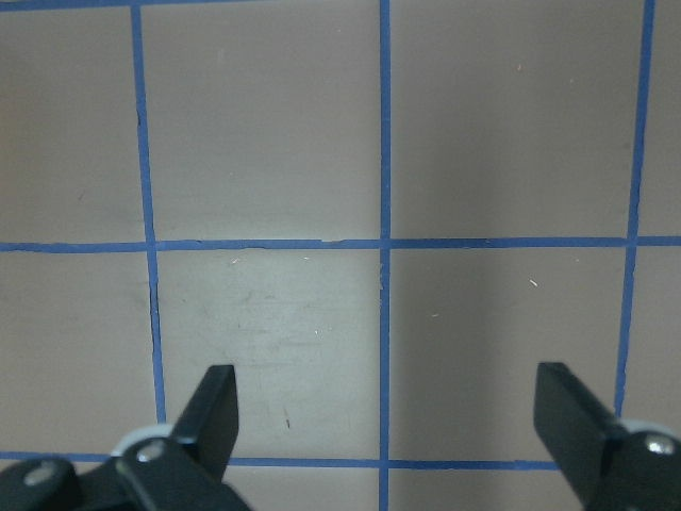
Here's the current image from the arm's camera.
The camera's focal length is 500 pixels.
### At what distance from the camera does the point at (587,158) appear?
Approx. 47.6 cm.

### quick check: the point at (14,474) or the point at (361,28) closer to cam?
The point at (14,474).

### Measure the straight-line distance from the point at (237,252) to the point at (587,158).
Approx. 35.5 cm.

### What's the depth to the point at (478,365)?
Approx. 51.1 cm.

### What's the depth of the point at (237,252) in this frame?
Approx. 50.7 cm.

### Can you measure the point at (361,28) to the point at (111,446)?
Approx. 51.0 cm.

